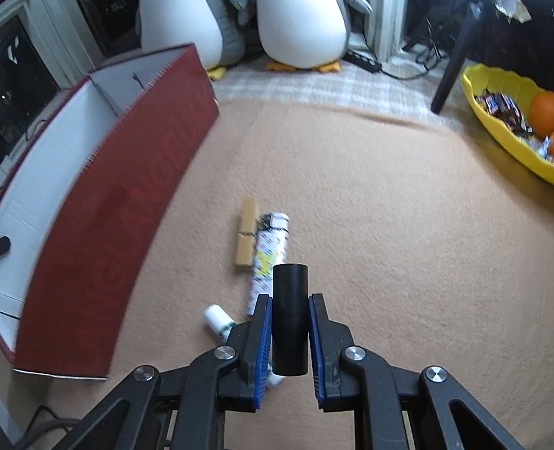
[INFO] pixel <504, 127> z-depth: 0.18 meters
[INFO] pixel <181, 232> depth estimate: 0.23 meters
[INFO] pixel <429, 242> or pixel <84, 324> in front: Pixel <84, 324>
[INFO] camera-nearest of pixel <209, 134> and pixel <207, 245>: Pixel <207, 245>
